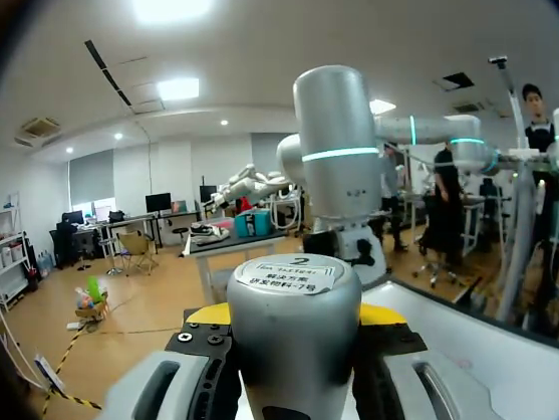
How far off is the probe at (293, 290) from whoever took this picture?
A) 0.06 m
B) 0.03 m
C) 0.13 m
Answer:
A
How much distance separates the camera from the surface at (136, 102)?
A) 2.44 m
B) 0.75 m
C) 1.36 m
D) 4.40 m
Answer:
A
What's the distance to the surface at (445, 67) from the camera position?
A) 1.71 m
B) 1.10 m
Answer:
A
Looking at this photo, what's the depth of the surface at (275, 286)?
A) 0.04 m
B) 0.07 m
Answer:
B
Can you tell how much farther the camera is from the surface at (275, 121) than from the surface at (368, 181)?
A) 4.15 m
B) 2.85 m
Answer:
A
